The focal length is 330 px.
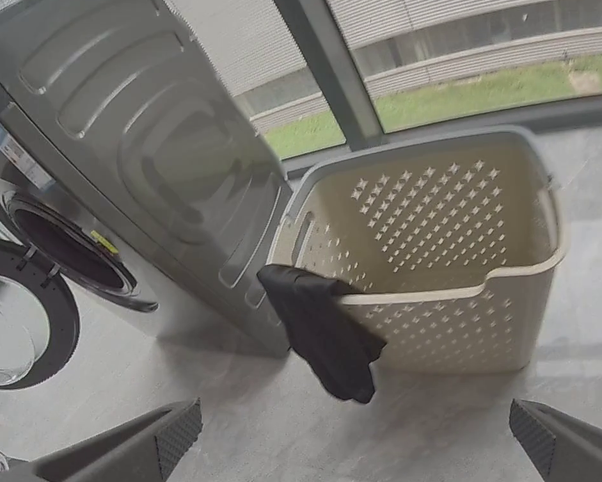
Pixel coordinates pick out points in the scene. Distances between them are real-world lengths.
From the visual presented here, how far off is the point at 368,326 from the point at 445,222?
10.30 inches

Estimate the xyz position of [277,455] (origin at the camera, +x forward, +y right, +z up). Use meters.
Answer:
(0.625, -0.058, -0.446)

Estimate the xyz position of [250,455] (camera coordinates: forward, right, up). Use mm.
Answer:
(653, -121, -465)

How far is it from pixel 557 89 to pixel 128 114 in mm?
1090

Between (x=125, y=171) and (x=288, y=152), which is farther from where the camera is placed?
(x=288, y=152)

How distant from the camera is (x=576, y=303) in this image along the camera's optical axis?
0.495 metres

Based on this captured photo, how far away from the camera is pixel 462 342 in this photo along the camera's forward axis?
1.409ft

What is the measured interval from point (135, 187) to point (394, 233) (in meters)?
0.470

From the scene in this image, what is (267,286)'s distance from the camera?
0.432 meters

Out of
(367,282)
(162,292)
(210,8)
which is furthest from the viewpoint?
(210,8)

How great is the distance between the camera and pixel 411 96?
37.25 inches

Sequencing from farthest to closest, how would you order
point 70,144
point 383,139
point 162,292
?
1. point 383,139
2. point 162,292
3. point 70,144

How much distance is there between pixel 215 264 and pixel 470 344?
1.474 ft

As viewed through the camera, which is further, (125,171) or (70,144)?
(125,171)

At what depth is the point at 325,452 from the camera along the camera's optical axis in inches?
22.91

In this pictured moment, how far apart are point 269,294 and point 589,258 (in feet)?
2.078

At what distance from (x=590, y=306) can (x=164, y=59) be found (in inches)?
35.68

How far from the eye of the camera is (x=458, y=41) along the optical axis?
0.770m

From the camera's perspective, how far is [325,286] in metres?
0.380

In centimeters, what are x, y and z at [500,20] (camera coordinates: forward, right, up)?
(68.2, 51.5, 59.5)

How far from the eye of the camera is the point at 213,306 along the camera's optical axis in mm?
599

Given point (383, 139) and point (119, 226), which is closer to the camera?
point (119, 226)

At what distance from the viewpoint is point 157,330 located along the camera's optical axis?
0.925 m
